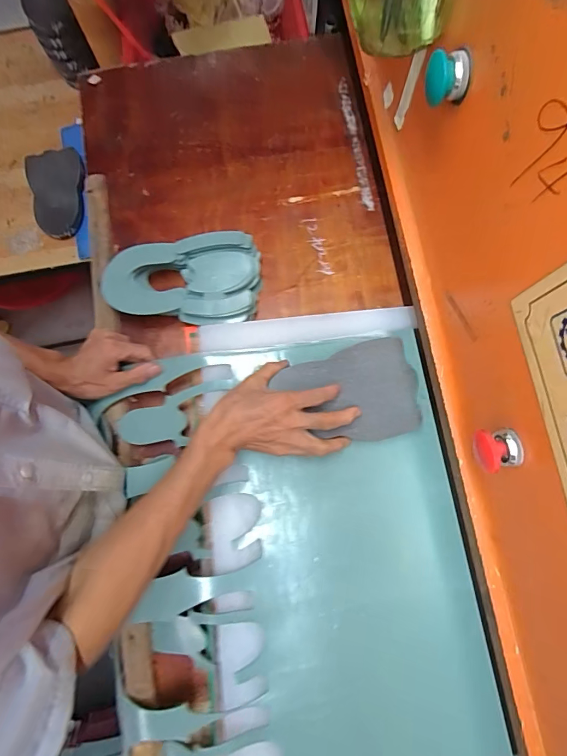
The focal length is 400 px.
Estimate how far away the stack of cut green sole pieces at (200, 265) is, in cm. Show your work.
Opposite edges: (100, 280), (260, 280)
Actual size ~ 22.8 cm
Apparent size = 260 - 100 = 160 px
Depth = focal length * actual size / apparent size = 400 * 22.8 / 160 = 57.0 cm
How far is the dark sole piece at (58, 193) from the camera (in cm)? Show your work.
Opposite edges: (50, 149), (69, 238)
Actual size ~ 18.9 cm
Apparent size = sqrt((69 - 50)**2 + (238 - 149)**2) = 91 px
Depth = focal length * actual size / apparent size = 400 * 18.9 / 91 = 83.1 cm
